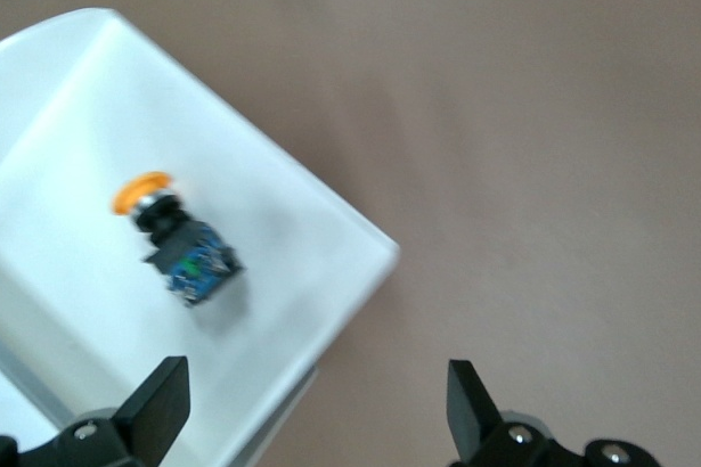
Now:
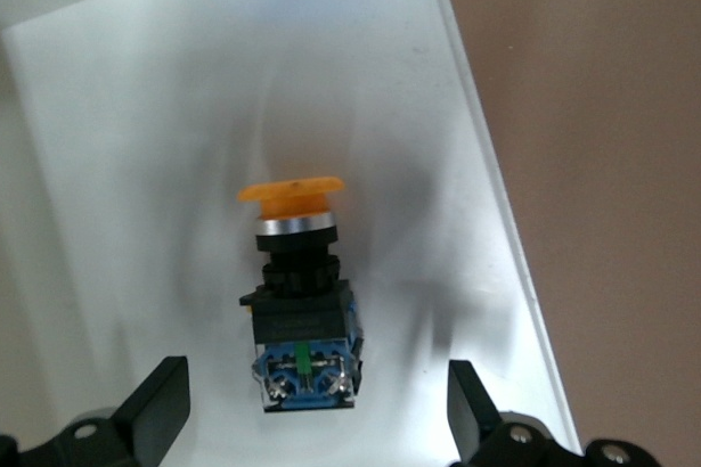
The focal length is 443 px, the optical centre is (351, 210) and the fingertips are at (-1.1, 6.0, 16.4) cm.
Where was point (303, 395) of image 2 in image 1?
[202, 285]
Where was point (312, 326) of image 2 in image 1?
[183, 247]
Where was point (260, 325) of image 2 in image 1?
[159, 264]
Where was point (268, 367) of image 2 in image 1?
[176, 284]
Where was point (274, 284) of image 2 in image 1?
[155, 240]
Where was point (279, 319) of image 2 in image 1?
[165, 254]
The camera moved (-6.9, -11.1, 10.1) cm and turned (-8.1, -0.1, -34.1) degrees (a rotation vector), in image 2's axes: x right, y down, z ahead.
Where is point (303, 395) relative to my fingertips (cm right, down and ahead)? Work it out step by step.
Match in image 1: (202, 285)
Lens distortion: small
With the camera's turn undone = (202, 285) rotated by (8.1, 0.1, 34.1) degrees = (204, 130)
Parallax in y = 130 - 395 = -265 px
Pixels from centre = 130 - 210 = -80 px
Depth = (focal length * move down - pixels from centre * move ahead) / parallax = (443 * (-11.1) - (-80) * 10.1) / (-265) = (-4917.3 - (-808)) / (-265) = -4109.3 / (-265) = 15.5 cm
Right of the camera = (x - centre x) * depth / focal length = (303 - 351) * 15.5 / 443 = -1.7 cm
Down from the camera = (y - centre y) * depth / focal length = (395 - 210) * 15.5 / 443 = 6.5 cm
Offset = (right, down, depth) - fingertips = (-1.7, 6.5, 15.5) - (-1.1, 6.0, 16.4) = (-0.6, 0.5, -0.9) cm
Is that point where the fingertips would close? yes
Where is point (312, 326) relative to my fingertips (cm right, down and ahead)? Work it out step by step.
Match in image 1: (183, 247)
Lens distortion: small
With the camera's turn undone = (183, 247) rotated by (8.1, 0.1, 34.1) degrees = (208, 86)
Parallax in y = 86 - 326 = -240 px
Pixels from centre = 86 - 210 = -124 px
Depth = (focal length * move down - pixels from centre * move ahead) / parallax = (443 * (-11.1) - (-124) * 10.1) / (-240) = (-4917.3 - (-1252.4)) / (-240) = -3664.9 / (-240) = 15.3 cm
Right of the camera = (x - centre x) * depth / focal length = (312 - 351) * 15.3 / 443 = -1.3 cm
Down from the camera = (y - centre y) * depth / focal length = (326 - 210) * 15.3 / 443 = 4.0 cm
Offset = (right, down, depth) - fingertips = (-1.3, 4.0, 15.3) - (-1.1, 6.0, 16.4) = (-0.2, -2.0, -1.1) cm
Is that point where the fingertips would close? no
